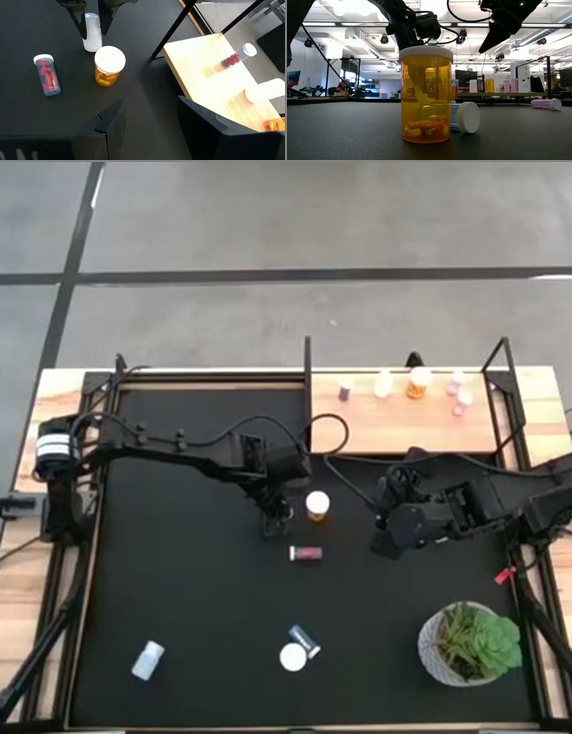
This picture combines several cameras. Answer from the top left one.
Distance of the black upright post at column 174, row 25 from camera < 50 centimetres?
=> Yep.
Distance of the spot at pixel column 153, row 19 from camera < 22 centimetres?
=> Nope.
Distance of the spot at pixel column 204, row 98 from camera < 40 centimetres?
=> Yep.
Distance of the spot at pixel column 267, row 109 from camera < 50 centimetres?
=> Yep.
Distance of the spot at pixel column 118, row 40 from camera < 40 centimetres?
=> Yep.
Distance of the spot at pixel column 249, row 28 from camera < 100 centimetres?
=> Nope.
